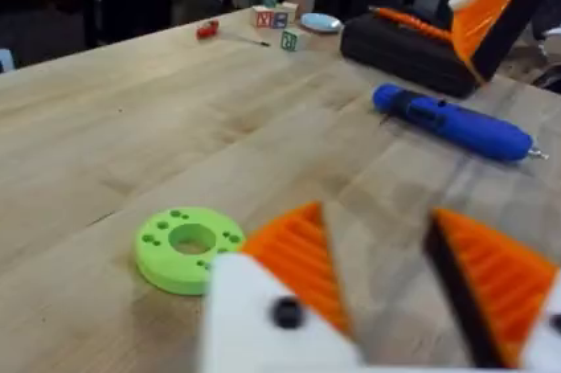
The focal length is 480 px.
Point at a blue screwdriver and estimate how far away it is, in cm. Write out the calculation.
Position in the image: (451, 119)
Endpoints: (373, 97), (530, 151)
Apparent span = √((530 - 373)² + (151 - 97)²) = 166 px
True span ≈ 20.4 cm
Depth = focal length · true span / apparent span = 480 · 20.4 / 166 = 59.0 cm
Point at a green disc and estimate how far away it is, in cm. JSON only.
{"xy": [187, 245], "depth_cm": 40.4}
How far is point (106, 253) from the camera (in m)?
0.389
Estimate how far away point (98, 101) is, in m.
0.595
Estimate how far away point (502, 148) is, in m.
0.584
